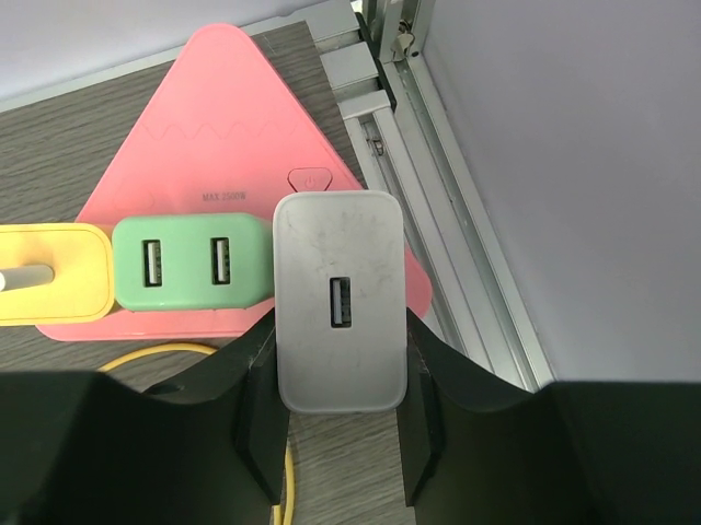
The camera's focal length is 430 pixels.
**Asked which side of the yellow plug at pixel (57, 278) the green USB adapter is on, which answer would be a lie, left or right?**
left

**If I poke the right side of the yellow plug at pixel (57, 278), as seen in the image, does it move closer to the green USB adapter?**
no

